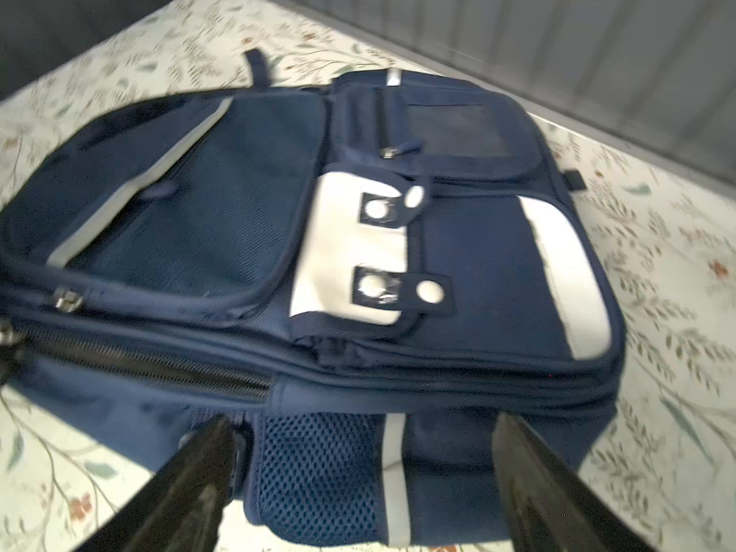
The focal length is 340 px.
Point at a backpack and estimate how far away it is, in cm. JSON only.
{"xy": [311, 261], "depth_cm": 20.5}
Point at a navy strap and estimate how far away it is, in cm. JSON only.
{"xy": [253, 55], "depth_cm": 48.7}
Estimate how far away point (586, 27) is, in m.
0.350
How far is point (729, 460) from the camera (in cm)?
24.2
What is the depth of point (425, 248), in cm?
22.3
